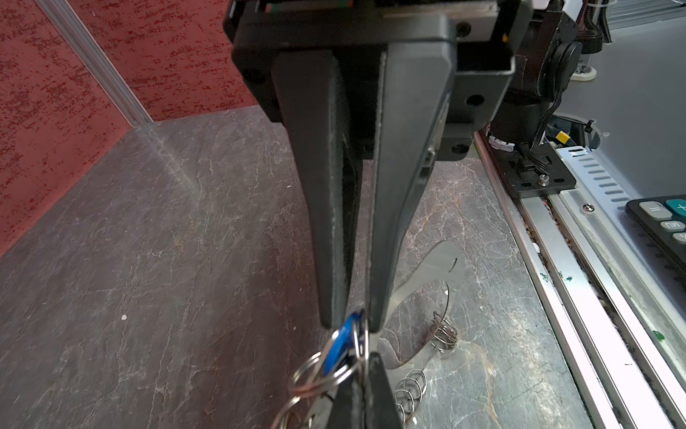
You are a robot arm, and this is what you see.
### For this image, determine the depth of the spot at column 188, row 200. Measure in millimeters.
Estimated at 456 mm.

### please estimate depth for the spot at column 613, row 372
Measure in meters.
0.196 m from the camera.

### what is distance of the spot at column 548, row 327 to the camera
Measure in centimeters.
I'd say 22.5 cm.

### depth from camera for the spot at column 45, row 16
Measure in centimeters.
Estimated at 57.9 cm.

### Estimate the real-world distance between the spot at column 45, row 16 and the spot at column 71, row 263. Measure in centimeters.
Roughly 49.0 cm in a straight line.

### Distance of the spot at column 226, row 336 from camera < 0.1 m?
no

